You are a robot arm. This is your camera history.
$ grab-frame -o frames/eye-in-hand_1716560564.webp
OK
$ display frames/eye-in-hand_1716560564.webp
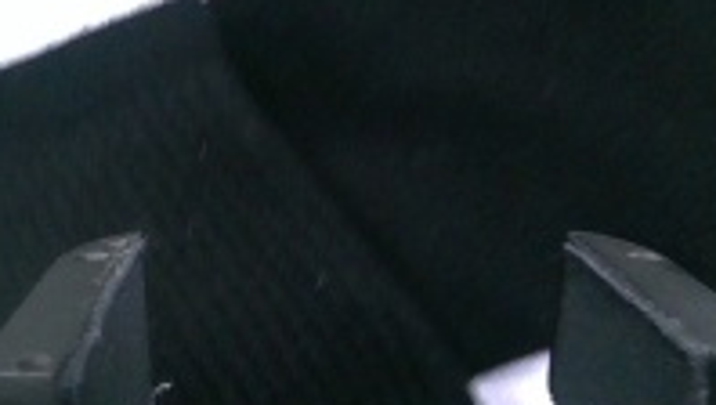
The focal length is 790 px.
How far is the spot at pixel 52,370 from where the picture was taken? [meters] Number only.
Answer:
0.064
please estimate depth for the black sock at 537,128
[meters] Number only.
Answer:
0.128
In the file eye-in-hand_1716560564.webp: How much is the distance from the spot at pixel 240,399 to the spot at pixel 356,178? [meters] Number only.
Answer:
0.041
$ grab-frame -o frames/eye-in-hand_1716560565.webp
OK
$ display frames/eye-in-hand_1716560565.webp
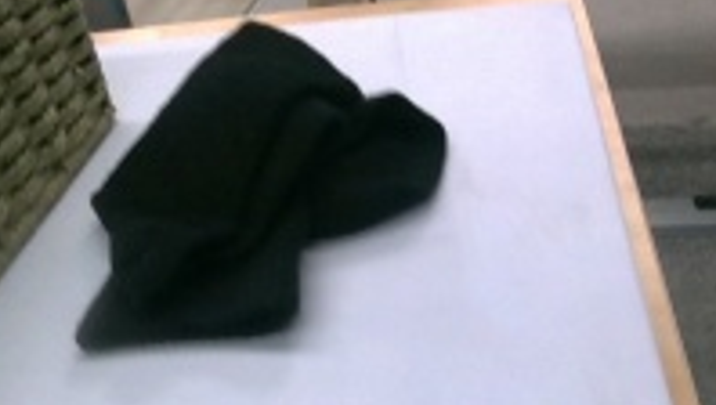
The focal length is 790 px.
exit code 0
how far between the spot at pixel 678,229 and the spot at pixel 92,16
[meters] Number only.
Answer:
1.504
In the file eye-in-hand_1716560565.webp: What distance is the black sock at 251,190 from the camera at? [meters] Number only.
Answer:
0.258
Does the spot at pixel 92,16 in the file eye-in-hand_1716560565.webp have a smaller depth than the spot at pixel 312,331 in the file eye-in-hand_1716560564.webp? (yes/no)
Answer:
No.
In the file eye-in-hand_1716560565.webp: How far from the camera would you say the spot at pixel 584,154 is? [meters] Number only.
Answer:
0.301
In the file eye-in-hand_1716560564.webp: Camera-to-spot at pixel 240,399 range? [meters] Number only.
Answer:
0.116
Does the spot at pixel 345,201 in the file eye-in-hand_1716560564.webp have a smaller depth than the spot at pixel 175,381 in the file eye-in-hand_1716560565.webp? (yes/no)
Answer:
Yes.
